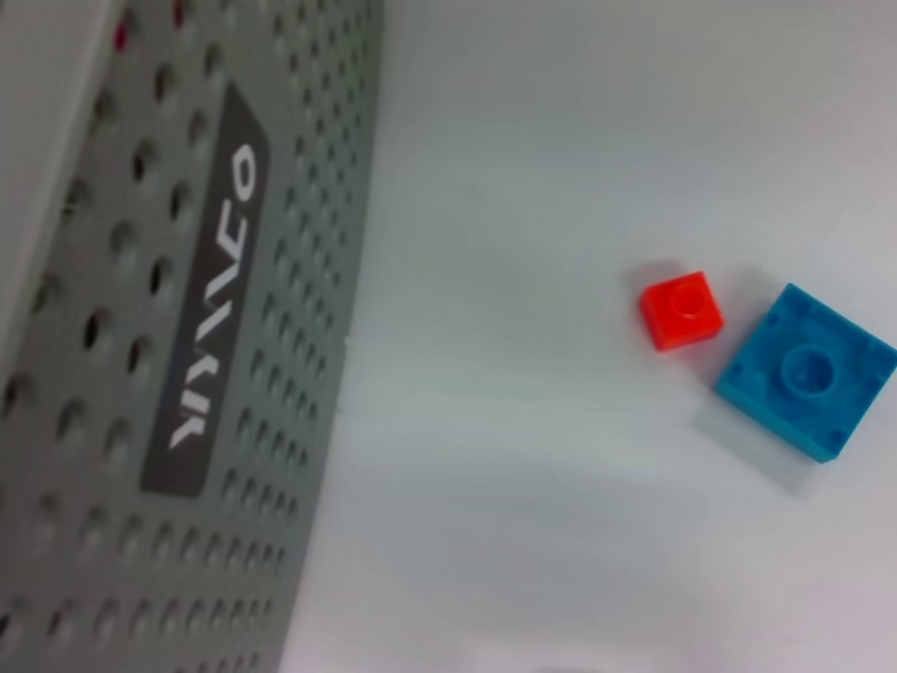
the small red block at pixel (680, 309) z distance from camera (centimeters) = 21.4
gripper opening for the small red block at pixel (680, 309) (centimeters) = 1.7
